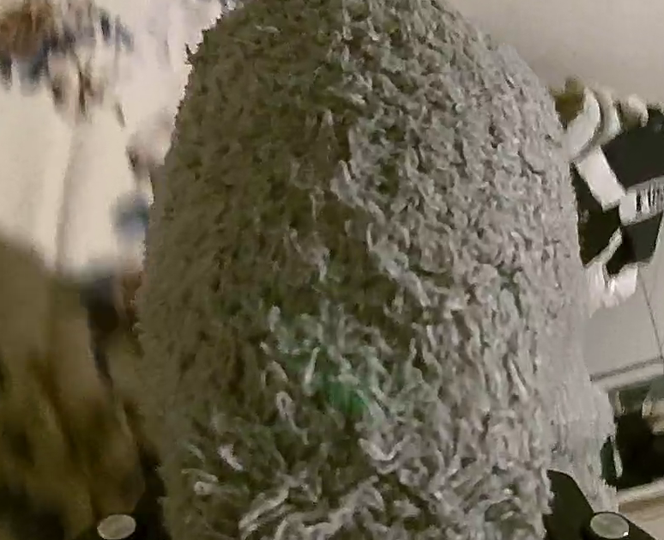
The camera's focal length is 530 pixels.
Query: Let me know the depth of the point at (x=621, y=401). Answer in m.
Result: Roughly 1.994 metres.
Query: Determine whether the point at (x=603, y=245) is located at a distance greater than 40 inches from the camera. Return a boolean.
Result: True
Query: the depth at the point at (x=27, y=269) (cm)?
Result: Approximately 23.2 centimetres.
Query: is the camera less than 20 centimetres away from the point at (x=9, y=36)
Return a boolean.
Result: False
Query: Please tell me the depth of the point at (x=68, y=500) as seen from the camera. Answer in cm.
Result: The camera is 20.7 centimetres from the point at (x=68, y=500).
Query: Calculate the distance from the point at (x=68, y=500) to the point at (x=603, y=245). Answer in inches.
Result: Around 62.9 inches.
